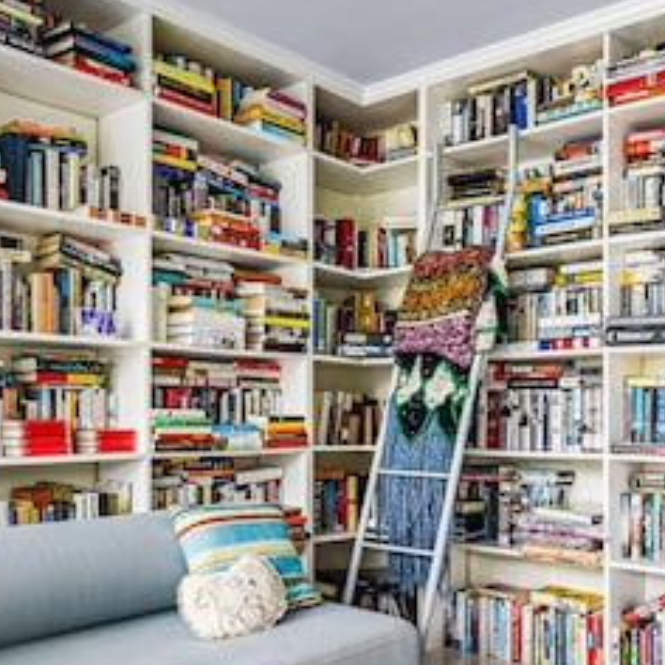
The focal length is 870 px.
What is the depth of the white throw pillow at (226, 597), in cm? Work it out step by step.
Edges: (179, 615), (283, 583)
True size ≈ 30.2 cm
Apparent size = √((283 - 179)² + (615 - 583)²) = 109 px
Distance from the camera = focal length · true size / apparent size = 870 · 30.2 / 109 = 241.0 cm
